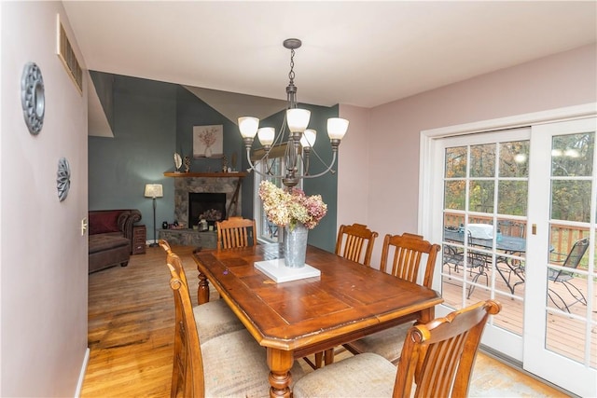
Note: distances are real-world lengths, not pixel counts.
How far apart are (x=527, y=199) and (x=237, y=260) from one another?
7.26ft

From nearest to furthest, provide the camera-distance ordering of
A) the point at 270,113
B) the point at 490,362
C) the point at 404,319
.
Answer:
the point at 404,319, the point at 490,362, the point at 270,113

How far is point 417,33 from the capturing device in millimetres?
1819

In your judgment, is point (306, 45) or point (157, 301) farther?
point (157, 301)

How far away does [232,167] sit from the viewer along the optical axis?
6512 mm

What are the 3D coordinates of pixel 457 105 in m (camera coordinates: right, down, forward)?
(1.40, -0.82, 2.65)

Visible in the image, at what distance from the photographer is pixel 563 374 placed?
2.05 metres

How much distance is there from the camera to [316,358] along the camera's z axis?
1990 mm

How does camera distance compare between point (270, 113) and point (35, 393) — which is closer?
point (35, 393)

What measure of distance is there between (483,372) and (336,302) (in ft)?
5.25

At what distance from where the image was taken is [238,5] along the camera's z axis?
5.03ft

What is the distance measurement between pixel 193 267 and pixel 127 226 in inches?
66.9

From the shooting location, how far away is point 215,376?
1354 millimetres

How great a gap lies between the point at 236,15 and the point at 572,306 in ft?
9.34

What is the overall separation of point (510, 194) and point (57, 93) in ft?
9.87

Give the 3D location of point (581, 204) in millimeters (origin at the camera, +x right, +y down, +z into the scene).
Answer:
(1881, 37, 2000)

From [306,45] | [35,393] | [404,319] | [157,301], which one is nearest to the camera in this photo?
[35,393]

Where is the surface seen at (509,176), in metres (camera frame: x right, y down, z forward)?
(1.68, -0.18, 2.39)

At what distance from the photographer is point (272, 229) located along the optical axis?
5.50 metres

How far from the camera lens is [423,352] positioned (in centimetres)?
97

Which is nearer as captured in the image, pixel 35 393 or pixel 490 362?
pixel 35 393

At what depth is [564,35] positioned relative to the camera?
182 cm

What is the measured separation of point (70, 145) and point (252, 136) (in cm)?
104
